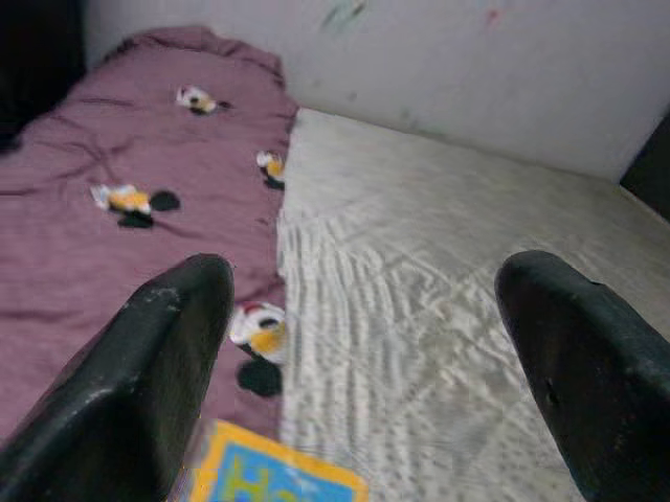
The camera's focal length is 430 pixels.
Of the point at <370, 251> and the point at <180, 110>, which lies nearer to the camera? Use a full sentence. Looking at the point at <370, 251> and the point at <180, 110>, what sits nearer the lens is the point at <370, 251>.
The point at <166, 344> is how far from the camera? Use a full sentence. The range from the camera to the point at <166, 344> is 6.4 centimetres.
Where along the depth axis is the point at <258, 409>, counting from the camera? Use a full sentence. In camera coordinates, the point at <258, 409> has a depth of 43.5 centimetres.
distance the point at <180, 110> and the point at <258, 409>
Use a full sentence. The Euclidean distance from the point at <180, 110> to the point at <258, 409> measures 77.2 centimetres.
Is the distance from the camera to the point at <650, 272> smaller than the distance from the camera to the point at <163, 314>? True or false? false
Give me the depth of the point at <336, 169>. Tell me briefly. The depth of the point at <336, 169> is 100.8 centimetres.
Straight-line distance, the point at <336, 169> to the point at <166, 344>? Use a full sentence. The real-world distance between the point at <336, 169> and the point at <166, 344> is approximately 96.7 centimetres.
